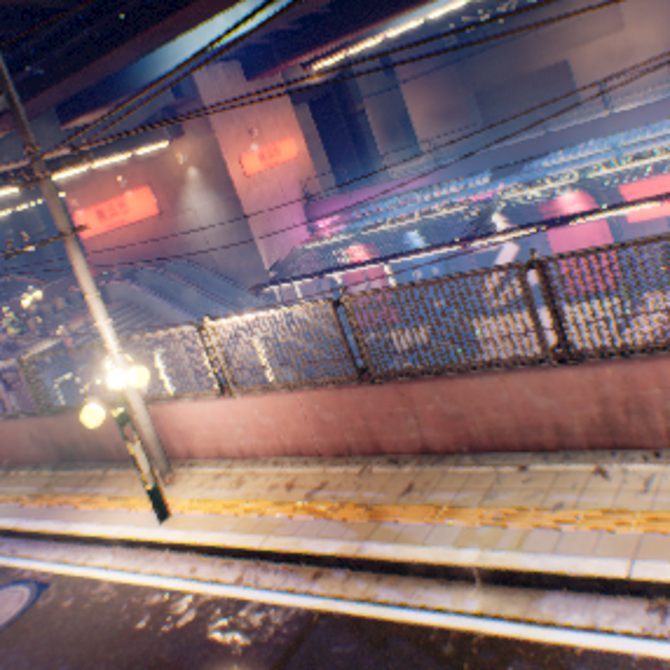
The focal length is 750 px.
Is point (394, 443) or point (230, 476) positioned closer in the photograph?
point (394, 443)

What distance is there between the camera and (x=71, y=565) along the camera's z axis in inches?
421

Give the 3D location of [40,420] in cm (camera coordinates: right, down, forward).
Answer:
(-573, 161, 1436)

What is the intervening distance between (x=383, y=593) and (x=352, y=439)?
278cm

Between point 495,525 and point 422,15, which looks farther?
point 422,15

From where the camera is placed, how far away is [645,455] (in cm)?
806

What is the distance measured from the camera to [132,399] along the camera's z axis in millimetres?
11330

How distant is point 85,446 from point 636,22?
4401 cm

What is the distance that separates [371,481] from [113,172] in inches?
1274

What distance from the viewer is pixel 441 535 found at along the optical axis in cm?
797

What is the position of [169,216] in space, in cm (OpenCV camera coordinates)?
(-845, -606, 3696)

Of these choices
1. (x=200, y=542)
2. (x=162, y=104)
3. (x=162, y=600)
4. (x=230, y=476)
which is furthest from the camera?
(x=162, y=104)

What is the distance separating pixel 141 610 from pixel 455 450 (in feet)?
13.6

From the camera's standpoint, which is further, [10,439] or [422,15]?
[422,15]

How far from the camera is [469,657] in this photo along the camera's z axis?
6567 millimetres

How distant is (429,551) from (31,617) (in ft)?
17.6

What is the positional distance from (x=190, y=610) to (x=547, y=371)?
474cm

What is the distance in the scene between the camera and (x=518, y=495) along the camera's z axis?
26.9 feet

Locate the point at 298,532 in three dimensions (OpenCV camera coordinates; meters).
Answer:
(-0.46, 2.26, 8.98)

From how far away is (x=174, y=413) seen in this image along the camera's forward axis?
1207 centimetres

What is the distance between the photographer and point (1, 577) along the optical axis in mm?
11116

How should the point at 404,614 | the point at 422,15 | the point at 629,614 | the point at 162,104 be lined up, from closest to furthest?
1. the point at 629,614
2. the point at 404,614
3. the point at 162,104
4. the point at 422,15

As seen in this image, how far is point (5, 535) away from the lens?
12.5 metres
